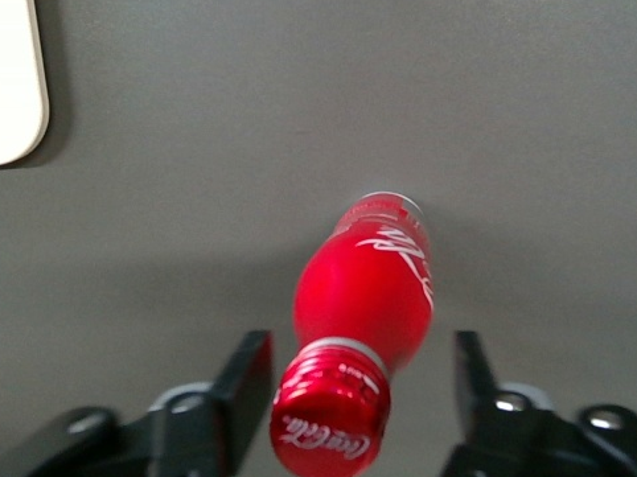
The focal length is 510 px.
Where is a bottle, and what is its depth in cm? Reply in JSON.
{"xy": [362, 300], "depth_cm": 14.6}
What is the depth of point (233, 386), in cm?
12.1
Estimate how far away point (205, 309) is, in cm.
30.9
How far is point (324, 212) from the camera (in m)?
0.298
